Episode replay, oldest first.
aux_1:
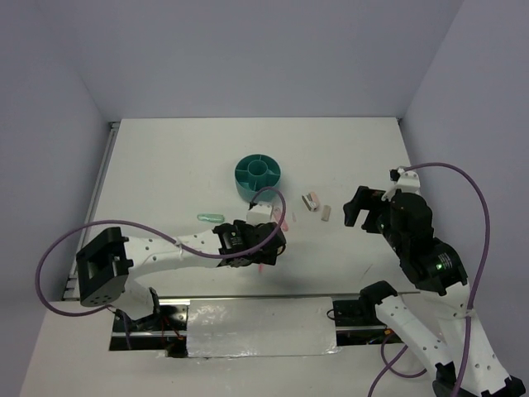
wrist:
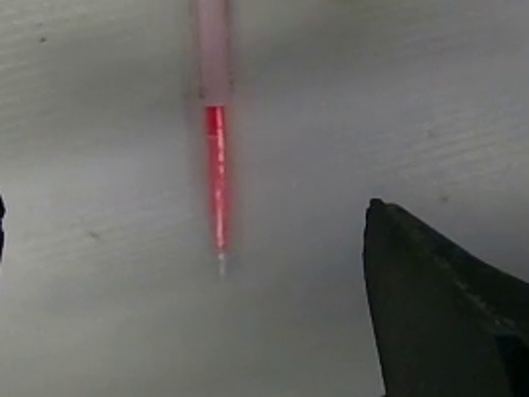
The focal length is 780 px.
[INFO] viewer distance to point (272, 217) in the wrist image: 23.1cm
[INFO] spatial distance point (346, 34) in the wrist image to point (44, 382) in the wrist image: 14.0cm
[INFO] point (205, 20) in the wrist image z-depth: 20.9cm
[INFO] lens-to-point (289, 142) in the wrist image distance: 22.4cm
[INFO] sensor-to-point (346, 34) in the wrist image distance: 21.6cm
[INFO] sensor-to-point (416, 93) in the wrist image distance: 22.4cm
